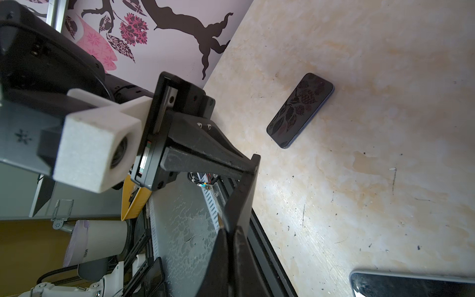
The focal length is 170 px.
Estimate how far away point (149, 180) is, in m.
0.15
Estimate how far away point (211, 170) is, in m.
0.14
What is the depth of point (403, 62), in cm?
24.7
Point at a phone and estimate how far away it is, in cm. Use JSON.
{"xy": [314, 90], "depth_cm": 32.7}
